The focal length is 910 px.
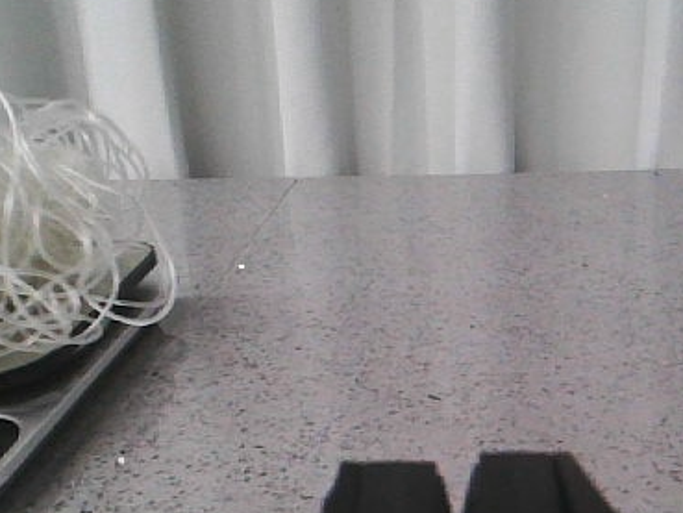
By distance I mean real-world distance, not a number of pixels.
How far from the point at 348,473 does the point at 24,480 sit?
0.267 m

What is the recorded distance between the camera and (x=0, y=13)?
74.4 cm

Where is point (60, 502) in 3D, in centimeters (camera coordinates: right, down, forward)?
(-9.5, 8.4, 32.3)

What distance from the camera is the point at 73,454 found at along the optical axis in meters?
0.352

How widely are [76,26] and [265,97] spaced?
0.510ft

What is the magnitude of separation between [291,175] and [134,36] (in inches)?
6.17

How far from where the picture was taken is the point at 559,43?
70.3 centimetres

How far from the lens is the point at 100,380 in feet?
1.272

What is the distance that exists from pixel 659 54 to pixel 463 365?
0.392 m

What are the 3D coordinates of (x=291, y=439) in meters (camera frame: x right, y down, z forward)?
(-0.019, 0.070, 0.349)

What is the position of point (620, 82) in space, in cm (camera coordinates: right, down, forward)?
(21.9, -13.7, 70.2)

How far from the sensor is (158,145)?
75.2 cm

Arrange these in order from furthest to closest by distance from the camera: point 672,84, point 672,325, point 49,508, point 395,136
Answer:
point 395,136 > point 672,84 > point 672,325 > point 49,508

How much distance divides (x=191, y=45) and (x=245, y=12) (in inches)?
1.98

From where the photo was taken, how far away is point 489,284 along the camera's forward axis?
48.7cm

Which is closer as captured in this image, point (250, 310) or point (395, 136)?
point (250, 310)

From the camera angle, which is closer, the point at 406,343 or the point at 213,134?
the point at 406,343

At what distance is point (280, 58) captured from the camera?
0.714 meters

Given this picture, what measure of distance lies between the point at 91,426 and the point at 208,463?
0.195 ft

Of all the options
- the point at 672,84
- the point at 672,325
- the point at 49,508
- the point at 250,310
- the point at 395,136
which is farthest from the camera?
the point at 395,136

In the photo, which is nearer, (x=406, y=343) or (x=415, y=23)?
(x=406, y=343)

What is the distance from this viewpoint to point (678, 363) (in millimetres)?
383

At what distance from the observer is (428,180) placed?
0.701 meters
